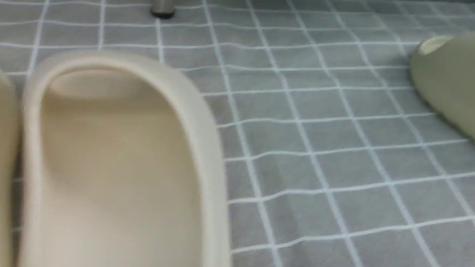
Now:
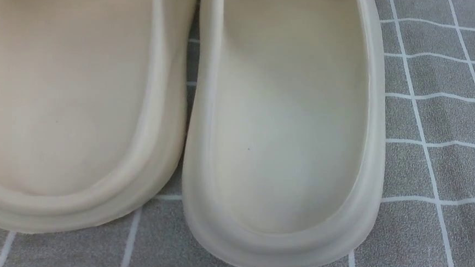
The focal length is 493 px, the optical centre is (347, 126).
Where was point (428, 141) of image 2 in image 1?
[277, 242]
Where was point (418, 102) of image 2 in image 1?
[265, 203]
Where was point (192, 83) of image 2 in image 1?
[19, 228]
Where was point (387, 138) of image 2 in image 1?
[233, 249]
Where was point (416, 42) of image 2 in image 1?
[259, 142]
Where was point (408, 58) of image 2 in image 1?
[252, 159]
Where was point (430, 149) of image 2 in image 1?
[280, 250]
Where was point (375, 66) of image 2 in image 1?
[210, 183]
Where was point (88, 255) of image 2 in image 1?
out of view
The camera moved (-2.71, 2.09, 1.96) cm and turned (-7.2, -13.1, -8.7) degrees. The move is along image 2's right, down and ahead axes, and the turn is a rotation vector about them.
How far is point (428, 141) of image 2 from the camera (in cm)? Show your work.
Match in image 1: (277, 242)
Lens distortion: small
Without the rotation = (277, 242) rotated by (7.2, 13.1, 8.7) degrees = (379, 174)
Parallax in x = 379 − 428 = -49 px
Pixels from centre = 379 − 347 = 32 px
Depth = (focal length × move right − pixels from centre × move ahead) / parallax = (493 × (-2.71) − 32 × 1.96) / (-49) = (-1336.03 − 62.72) / (-49) = -1398.75 / (-49) = 28.5 cm
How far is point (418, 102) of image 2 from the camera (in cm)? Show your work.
Match in image 1: (265, 203)
Lens distortion: small
Without the rotation = (265, 203) rotated by (7.2, 13.1, 8.7) degrees = (373, 135)
Parallax in x = 373 − 418 = -45 px
Pixels from centre = 373 − 347 = 26 px
Depth = (focal length × move right − pixels from centre × move ahead) / parallax = (493 × (-2.71) − 26 × 1.96) / (-45) = (-1336.03 − 50.96) / (-45) = -1386.99 / (-45) = 30.8 cm
